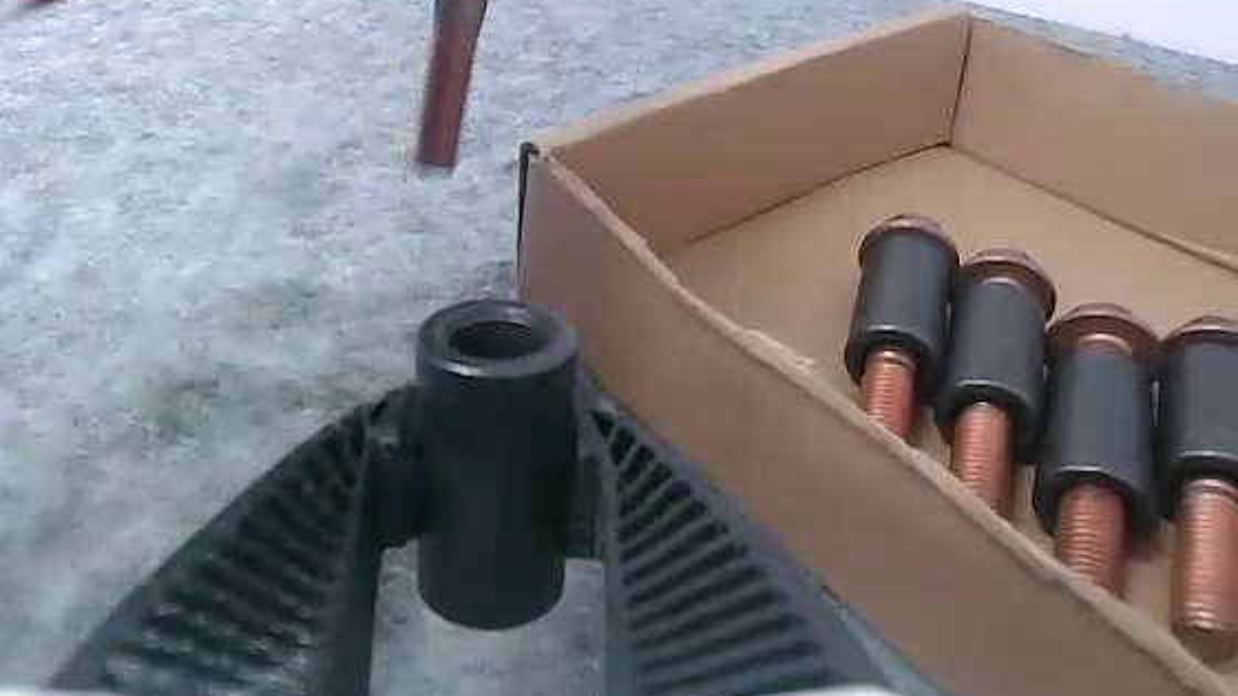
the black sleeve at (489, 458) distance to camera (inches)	4
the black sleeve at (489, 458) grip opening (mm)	17
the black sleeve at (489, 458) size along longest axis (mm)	38
